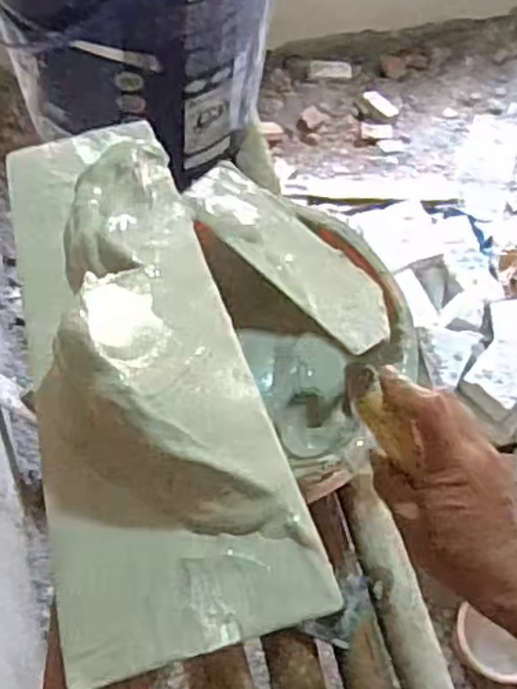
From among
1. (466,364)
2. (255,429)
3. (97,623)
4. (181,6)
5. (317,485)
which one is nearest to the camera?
(97,623)

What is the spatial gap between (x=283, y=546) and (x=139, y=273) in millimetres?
147

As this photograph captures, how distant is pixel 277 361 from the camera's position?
0.747 metres

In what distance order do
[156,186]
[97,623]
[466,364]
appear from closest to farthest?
[97,623] → [156,186] → [466,364]

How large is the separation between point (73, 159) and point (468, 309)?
1877 mm

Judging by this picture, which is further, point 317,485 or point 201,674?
point 201,674

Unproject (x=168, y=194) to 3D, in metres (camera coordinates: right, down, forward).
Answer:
(-0.049, -0.082, 0.436)

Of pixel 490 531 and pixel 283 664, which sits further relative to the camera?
pixel 283 664

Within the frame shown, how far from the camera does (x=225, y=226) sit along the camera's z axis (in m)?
0.445

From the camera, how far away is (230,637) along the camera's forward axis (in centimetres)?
32.6

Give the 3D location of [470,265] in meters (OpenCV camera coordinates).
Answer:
(0.602, -0.224, 2.247)

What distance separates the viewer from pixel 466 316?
2.190 m

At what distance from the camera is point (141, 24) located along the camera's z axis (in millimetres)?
667

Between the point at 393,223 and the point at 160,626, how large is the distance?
2.076 m

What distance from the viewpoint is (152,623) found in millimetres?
329

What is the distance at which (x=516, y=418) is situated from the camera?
2.129 metres

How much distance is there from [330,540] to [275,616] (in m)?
0.440

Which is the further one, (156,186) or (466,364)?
(466,364)

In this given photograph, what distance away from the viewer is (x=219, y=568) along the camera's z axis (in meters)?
0.339

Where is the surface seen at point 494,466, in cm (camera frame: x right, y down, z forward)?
(14.3, 7.4, 47.9)

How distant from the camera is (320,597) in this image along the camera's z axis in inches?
12.92

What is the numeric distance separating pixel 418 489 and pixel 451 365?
1592 millimetres

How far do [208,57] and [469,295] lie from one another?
1.622m
